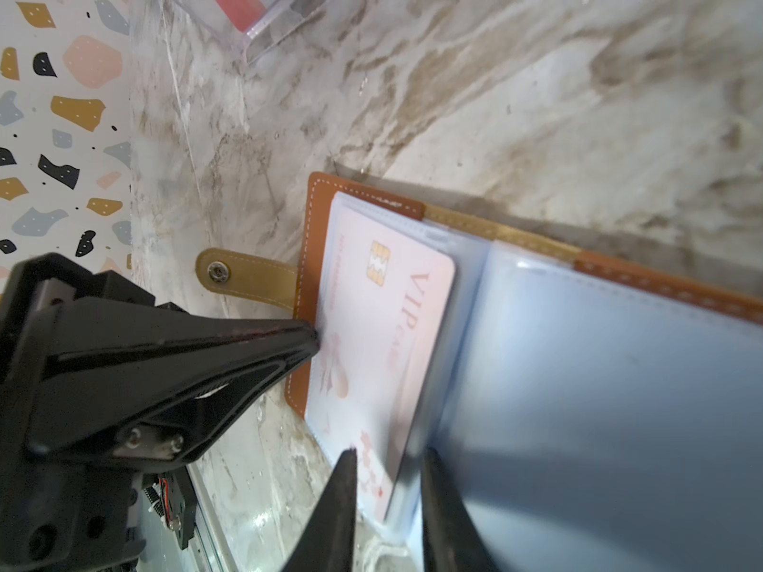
whats the distance to the pale pink VIP credit card at (387, 277) from the gripper fingers 52 mm.
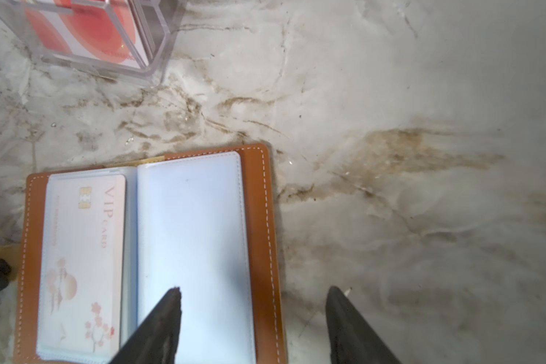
whats the distance to the pale pink VIP credit card at (84, 203) from the gripper fingers 112 mm.
